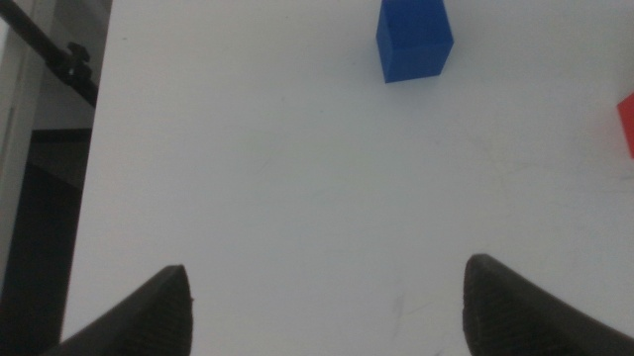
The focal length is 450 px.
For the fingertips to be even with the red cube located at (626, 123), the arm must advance eleven inches.
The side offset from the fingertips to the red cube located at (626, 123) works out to ten inches right.
